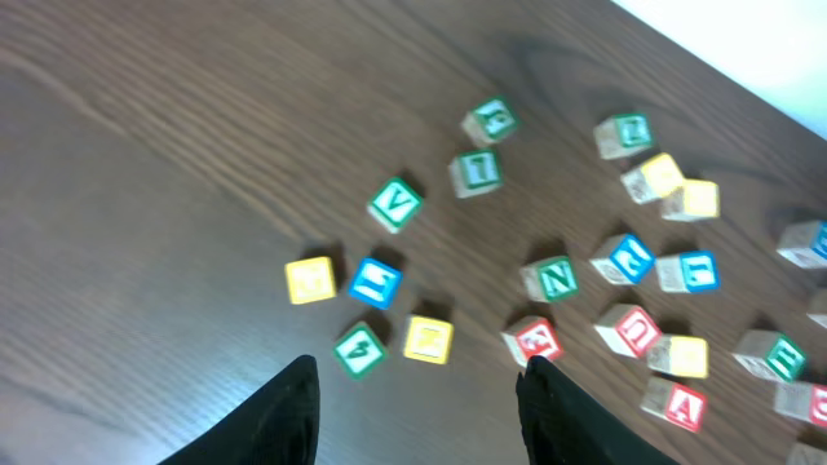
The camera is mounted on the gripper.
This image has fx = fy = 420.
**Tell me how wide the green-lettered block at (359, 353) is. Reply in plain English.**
The physical width of the green-lettered block at (359, 353) comes out to 3.2 centimetres.

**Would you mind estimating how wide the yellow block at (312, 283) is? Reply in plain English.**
The true width of the yellow block at (312, 283) is 3.1 centimetres.

